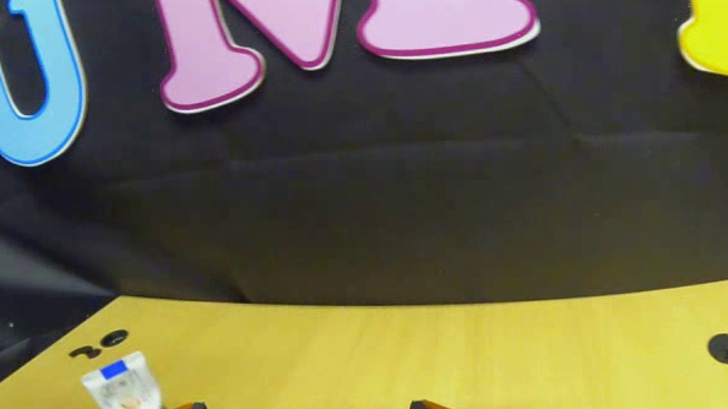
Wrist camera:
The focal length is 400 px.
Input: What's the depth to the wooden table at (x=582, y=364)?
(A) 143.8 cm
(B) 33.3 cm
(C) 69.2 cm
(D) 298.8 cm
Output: B
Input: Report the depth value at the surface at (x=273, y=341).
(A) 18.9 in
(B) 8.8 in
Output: A
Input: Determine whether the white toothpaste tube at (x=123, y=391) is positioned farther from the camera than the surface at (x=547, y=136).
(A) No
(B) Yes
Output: A
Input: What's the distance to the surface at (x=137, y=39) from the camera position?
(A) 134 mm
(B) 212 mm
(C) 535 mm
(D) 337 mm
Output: D
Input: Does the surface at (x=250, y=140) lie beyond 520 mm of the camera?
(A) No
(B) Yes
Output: A
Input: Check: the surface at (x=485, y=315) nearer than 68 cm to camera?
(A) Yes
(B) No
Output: A
